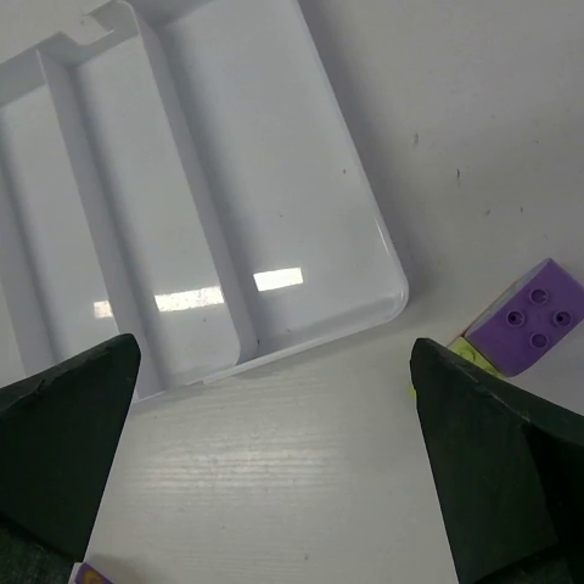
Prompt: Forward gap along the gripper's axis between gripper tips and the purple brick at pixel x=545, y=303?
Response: ~6.8 centimeters

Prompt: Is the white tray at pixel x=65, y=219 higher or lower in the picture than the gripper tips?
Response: higher

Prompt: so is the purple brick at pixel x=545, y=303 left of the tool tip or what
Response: nope

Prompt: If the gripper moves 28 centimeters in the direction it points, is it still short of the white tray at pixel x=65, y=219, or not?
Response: nope

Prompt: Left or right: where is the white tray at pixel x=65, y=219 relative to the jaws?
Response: left

